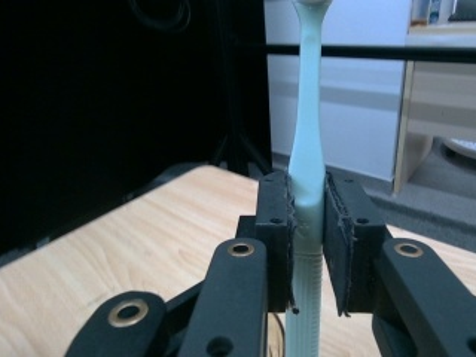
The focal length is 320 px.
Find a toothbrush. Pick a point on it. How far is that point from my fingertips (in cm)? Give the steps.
Where the fingertips would meet: at (304, 197), depth ≈ 11.2 cm
Toothbrush: at (307, 167), depth ≈ 10.1 cm
Forward = object depth - fingertip depth = 10.1 - 11.2 = -1.1 cm
Right of the fingertips ≈ 0.0 cm
Down from the fingertips ≈ -1.0 cm
Total distance = √(forward² + right² + down²) = √((-1.1)² + 0.0² + (-1.0)²) = 1.5 cm
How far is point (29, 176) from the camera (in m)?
1.063
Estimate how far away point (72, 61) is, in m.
1.076
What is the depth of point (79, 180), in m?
1.191
